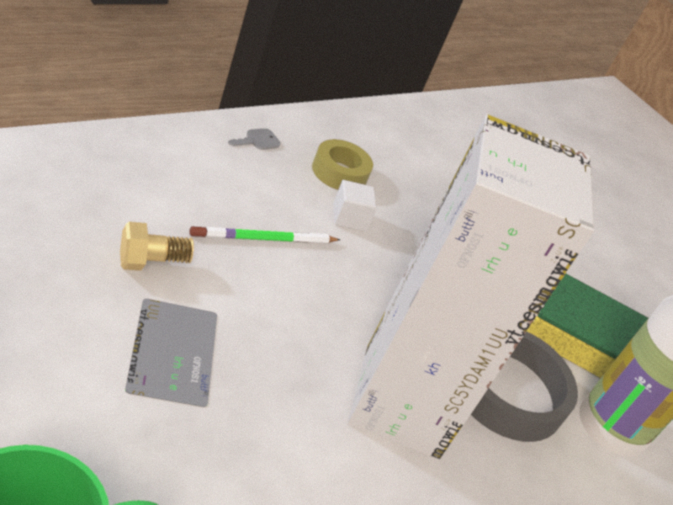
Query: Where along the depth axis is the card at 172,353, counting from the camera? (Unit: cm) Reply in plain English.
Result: The card at 172,353 has a depth from the camera of 59.5 cm.
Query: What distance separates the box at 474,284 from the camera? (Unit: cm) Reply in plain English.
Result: Judging by eye, the box at 474,284 is 50.6 cm from the camera.
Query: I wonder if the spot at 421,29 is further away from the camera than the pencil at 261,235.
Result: Yes
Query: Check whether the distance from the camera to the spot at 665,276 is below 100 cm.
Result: Yes
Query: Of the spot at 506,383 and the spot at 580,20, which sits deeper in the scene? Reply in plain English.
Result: Comparing how far the spot at 506,383 and the spot at 580,20 are from the camera, the farther is the spot at 580,20.
